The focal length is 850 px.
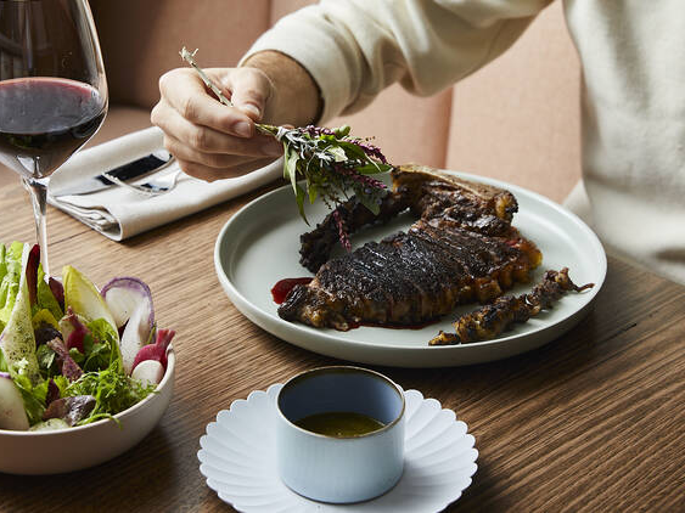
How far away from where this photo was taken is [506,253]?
117 centimetres

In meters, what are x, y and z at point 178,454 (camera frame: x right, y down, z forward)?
(-0.16, 0.20, 0.84)

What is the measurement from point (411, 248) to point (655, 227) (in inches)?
22.0

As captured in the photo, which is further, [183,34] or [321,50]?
[183,34]

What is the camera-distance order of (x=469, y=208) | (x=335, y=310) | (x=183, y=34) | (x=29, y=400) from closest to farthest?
1. (x=29, y=400)
2. (x=335, y=310)
3. (x=469, y=208)
4. (x=183, y=34)

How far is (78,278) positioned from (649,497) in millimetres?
609

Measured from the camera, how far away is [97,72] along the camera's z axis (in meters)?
0.90

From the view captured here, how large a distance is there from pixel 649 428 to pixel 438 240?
0.41 m

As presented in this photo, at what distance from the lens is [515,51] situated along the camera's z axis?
2404mm

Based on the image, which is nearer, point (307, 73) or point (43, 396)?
point (43, 396)

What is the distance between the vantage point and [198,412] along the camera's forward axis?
907 mm

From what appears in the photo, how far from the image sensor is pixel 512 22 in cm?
174

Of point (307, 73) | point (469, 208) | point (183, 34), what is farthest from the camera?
point (183, 34)

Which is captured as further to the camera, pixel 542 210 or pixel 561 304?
pixel 542 210

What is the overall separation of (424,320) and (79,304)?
0.43 m

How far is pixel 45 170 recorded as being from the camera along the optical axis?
93 centimetres

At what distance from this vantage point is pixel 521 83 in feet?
7.92

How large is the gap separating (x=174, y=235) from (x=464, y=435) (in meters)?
0.63

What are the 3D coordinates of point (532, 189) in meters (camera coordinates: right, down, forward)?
(0.55, -0.20, 2.48)

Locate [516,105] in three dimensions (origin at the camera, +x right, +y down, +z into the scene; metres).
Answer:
(0.50, -0.43, 2.45)

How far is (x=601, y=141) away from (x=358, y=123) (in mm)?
1430

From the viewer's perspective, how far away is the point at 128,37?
2.71 metres

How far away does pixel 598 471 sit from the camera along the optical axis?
2.76 ft
